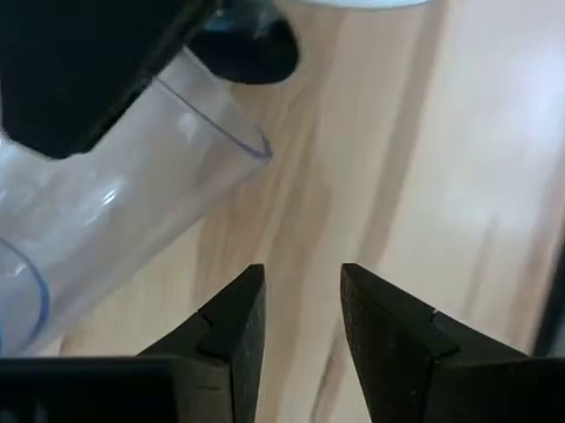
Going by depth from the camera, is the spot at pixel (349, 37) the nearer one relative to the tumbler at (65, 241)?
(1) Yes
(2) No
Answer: (2) No
